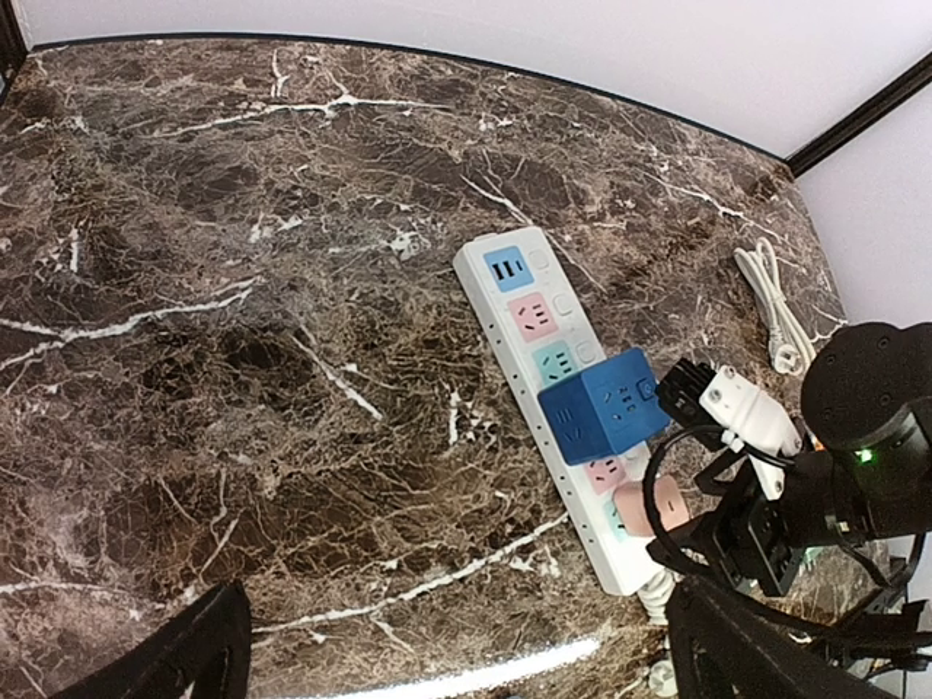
To push the blue cube at x=600, y=411 away from the gripper, which side of it should your hand go on, right or left, as seen from the camera?
=> Left.
Cropping in from just one edge, from which edge, bottom or top, would the blue cube at x=600, y=411 survive longer than the white strip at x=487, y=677?
=> Bottom.
